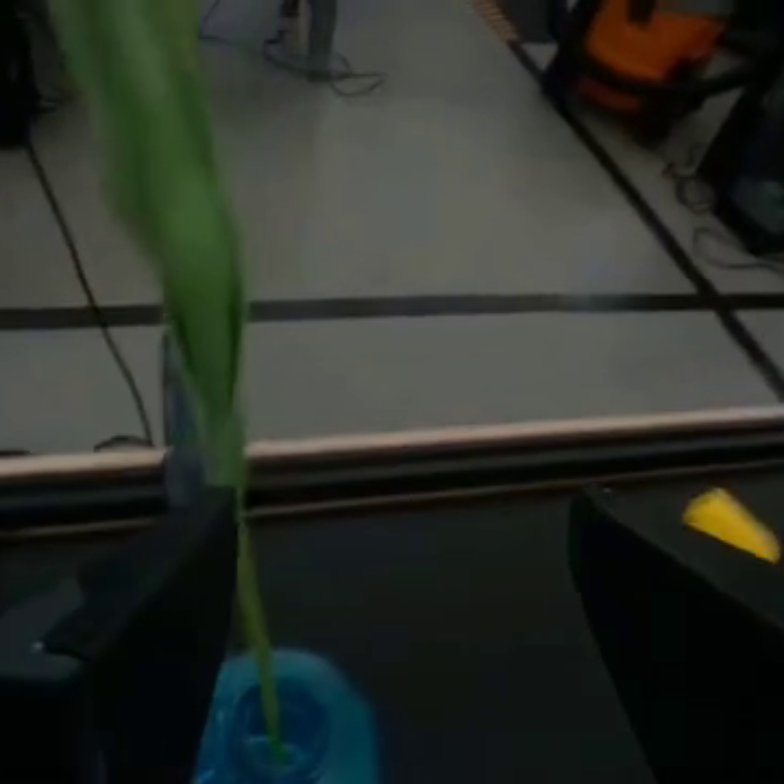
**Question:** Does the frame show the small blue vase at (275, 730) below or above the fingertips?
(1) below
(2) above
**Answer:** 1

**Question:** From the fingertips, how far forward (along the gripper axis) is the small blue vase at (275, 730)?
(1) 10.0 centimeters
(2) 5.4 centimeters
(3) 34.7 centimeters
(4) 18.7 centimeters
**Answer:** 2

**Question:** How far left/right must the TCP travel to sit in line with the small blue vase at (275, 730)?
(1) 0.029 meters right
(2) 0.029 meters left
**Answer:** 2

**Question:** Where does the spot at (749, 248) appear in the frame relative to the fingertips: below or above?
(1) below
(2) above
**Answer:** 2

